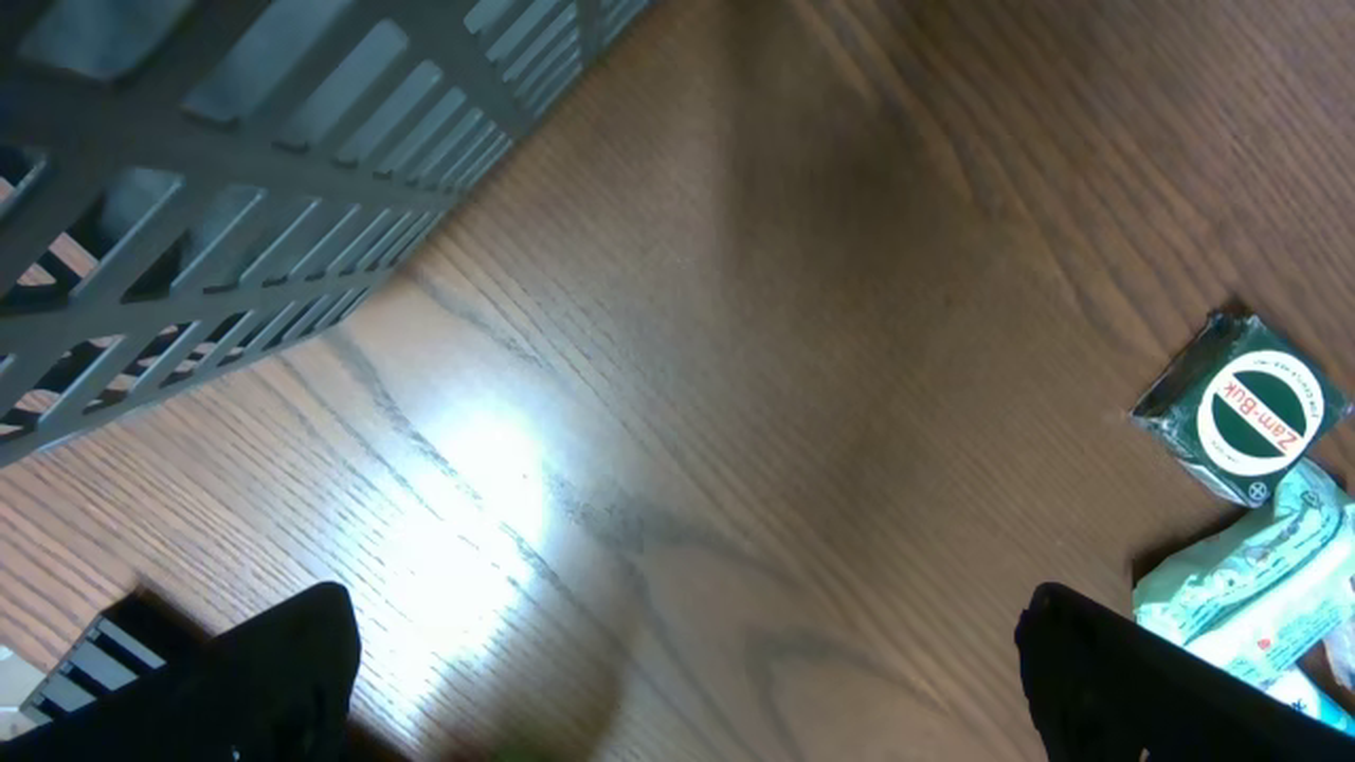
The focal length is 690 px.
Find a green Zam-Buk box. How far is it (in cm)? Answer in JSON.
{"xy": [1239, 403], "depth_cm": 29.7}
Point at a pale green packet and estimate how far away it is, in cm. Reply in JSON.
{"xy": [1231, 568], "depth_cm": 30.5}
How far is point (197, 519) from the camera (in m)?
0.311
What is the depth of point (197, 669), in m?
0.068
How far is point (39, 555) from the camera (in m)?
0.309
